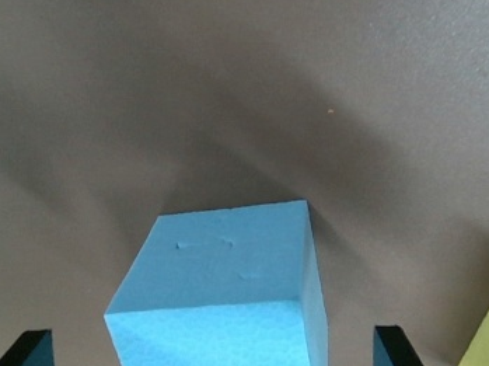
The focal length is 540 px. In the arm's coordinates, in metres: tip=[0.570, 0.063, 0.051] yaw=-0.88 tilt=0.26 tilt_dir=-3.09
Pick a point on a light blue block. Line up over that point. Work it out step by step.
Light blue block: pixel (222, 328)
Where the gripper would land: (214, 337)
Error right in the image: about 0.004 m
Error up in the image: about 0.006 m
Image right, in the arm's axes = (cos(yaw), sin(yaw)) = (cos(-0.88), sin(-0.88)) = (0.637, -0.771)
Image up, in the arm's axes = (-sin(yaw), cos(yaw)) = (0.771, 0.637)
Move = error right * image right + error up * image up = 0.004 * (0.637, -0.771) + 0.006 * (0.771, 0.637) = (0.007, 0.001) m
Goal = tip + move = (0.570, 0.063) + (0.007, 0.001) = (0.577, 0.064) m
Length of the move = sqrt(0.007^2 + 0.001^2) = 0.007 m
Lined up already (within 0.02 m)? 0.007 < 0.02, so yes
